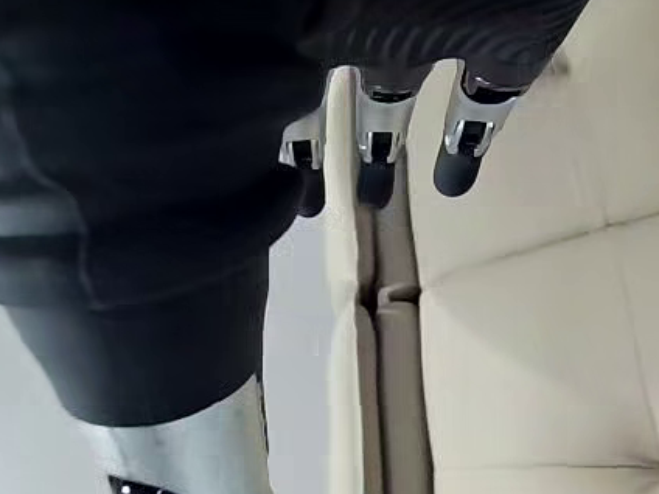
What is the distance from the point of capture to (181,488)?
0.068m

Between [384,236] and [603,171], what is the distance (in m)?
0.303

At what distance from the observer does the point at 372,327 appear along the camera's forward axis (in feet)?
2.317

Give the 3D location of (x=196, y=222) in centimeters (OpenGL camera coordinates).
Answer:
(-1.6, 0.3, -5.8)

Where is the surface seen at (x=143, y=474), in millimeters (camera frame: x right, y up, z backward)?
(-28, -35, -67)

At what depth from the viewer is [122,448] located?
66 mm

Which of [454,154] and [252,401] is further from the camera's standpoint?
[454,154]

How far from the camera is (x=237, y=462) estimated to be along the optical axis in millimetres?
73

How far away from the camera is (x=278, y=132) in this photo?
62 mm

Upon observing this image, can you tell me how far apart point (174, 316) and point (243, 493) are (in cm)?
3.7

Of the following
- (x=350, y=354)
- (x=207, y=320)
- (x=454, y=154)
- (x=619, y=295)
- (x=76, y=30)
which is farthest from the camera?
(x=350, y=354)

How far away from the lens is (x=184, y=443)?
2.62 inches

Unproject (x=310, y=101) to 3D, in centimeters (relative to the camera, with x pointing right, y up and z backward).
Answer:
(-0.3, 1.9, -6.4)

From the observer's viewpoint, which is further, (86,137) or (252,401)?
(252,401)

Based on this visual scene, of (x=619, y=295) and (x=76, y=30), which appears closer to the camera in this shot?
(x=76, y=30)

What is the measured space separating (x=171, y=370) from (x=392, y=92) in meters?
0.109

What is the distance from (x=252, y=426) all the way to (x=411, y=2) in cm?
6.8

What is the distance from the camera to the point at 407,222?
74.4 centimetres

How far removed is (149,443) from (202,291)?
0.025 metres

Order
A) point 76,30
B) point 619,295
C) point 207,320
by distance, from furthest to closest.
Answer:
point 619,295 > point 207,320 > point 76,30

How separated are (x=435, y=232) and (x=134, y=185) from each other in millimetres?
673

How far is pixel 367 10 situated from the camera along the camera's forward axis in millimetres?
66

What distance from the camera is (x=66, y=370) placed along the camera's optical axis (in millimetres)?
62
